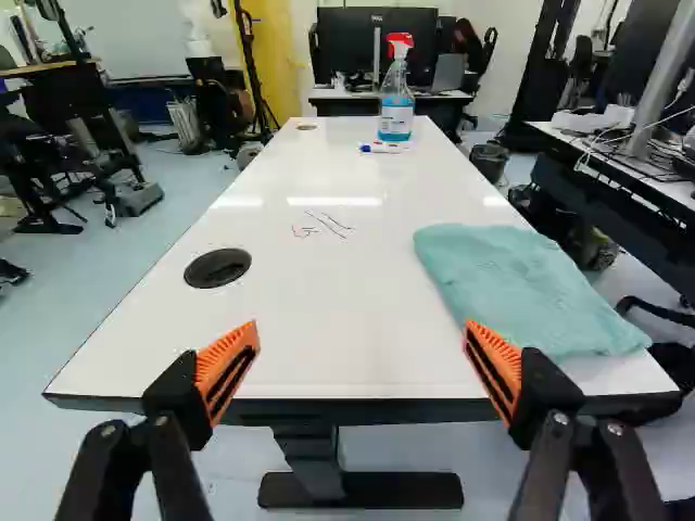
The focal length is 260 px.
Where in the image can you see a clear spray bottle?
[396, 102]

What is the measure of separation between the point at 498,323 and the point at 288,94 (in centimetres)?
468.3

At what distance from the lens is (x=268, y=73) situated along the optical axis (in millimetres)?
3304

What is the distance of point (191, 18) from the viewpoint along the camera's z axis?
2.144 meters

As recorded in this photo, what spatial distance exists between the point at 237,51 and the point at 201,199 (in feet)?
8.693

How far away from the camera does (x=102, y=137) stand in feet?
7.393

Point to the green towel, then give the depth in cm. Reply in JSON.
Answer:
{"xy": [522, 286], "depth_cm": 30.3}

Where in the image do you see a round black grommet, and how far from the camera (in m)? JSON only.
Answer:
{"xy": [216, 267], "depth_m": 0.366}

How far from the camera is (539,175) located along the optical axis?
1040 millimetres

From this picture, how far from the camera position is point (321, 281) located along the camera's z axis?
34.4 centimetres

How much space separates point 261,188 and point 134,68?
15.671ft

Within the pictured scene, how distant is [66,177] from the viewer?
227.2 centimetres

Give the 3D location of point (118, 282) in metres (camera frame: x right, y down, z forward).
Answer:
(-1.328, 0.065, 1.429)

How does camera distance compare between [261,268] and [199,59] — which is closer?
[261,268]

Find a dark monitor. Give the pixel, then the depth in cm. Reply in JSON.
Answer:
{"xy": [357, 45], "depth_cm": 161.7}

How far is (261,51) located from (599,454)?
4.225 meters

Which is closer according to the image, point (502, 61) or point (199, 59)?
point (199, 59)

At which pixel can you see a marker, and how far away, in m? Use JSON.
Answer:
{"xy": [380, 147], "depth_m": 0.812}

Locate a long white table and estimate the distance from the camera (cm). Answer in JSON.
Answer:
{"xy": [337, 341], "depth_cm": 27.2}

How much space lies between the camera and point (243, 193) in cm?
56.0

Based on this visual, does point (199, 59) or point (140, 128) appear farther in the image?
point (140, 128)

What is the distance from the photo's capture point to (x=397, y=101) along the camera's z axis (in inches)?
31.07

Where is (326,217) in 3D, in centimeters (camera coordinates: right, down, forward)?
(-5.7, -9.8, 47.7)
